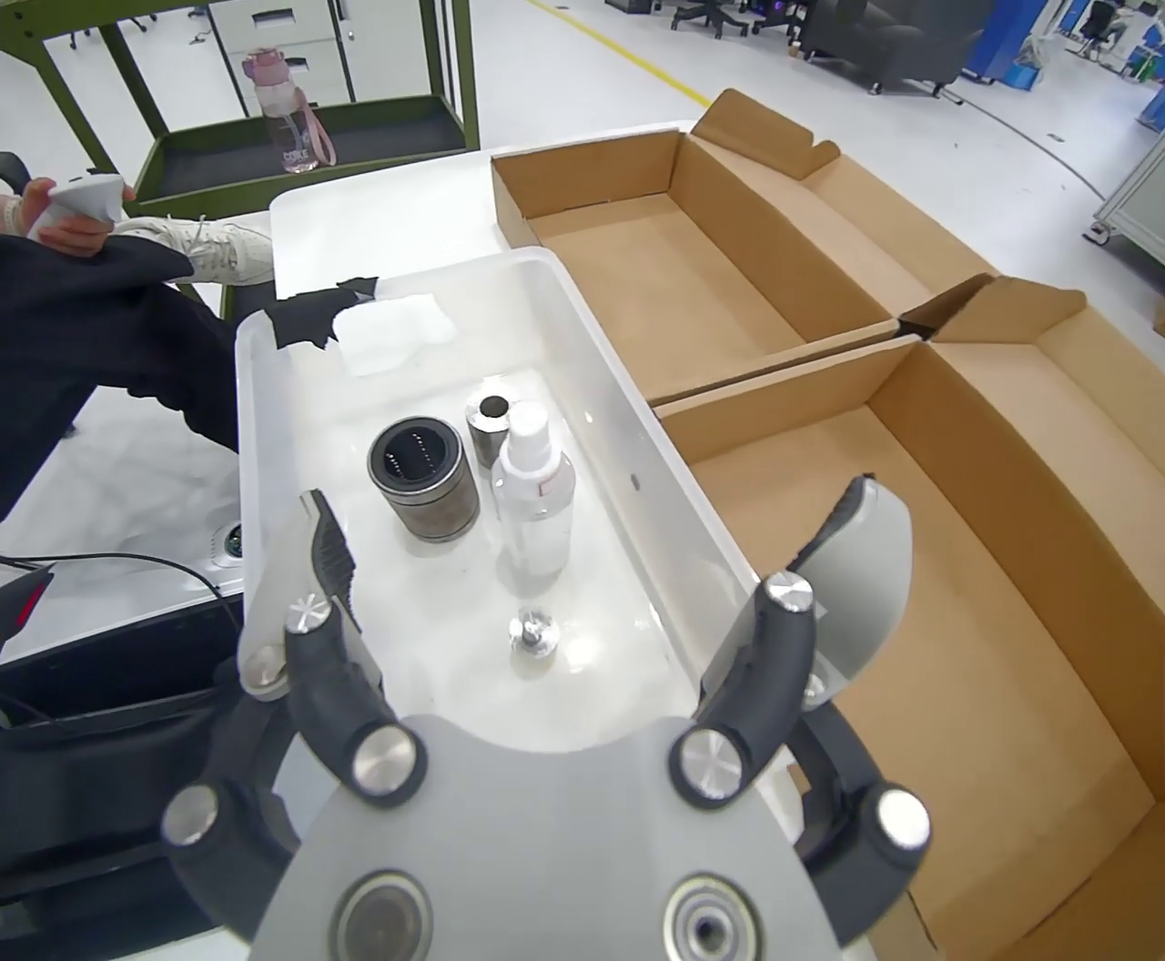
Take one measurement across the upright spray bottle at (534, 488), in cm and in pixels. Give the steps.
Real size ≈ 3.6 cm
Edge pixels: (493, 498), (575, 479)
Size in the image = √((575 - 493)² + (498 - 479)²) = 84 px
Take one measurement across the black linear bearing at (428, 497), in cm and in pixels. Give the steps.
Real size ≈ 7.8 cm
Edge pixels: (403, 420), (443, 541)
Size in the image = √((443 - 403)² + (541 - 420)²) = 127 px
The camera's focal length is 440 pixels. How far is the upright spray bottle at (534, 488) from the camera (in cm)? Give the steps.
Depth = focal length × real size / size in the image = 440 × 3.6 / 84 = 18.9 cm
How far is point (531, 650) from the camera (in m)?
0.213
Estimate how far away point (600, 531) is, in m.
0.287
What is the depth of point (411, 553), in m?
0.276
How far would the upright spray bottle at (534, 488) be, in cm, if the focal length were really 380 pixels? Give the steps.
Depth = focal length × real size / size in the image = 380 × 3.6 / 84 = 16.3 cm
